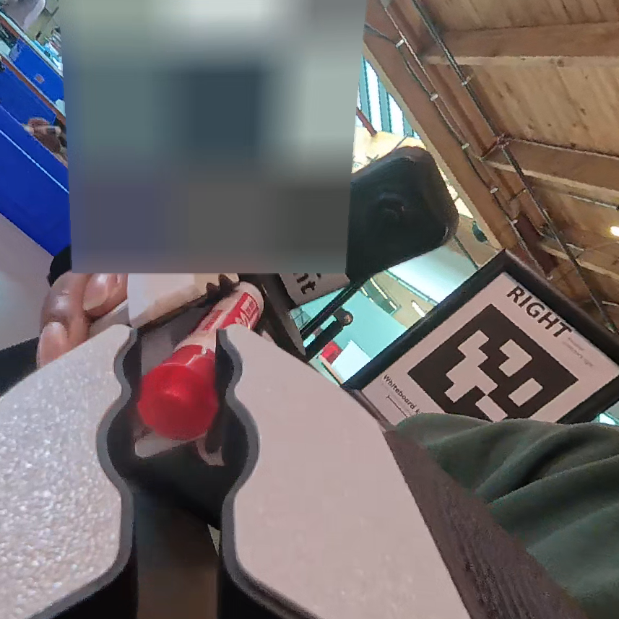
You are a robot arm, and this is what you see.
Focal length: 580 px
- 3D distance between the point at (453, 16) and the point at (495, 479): 515 cm.
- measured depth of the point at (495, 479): 42 cm.
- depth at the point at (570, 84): 464 cm.
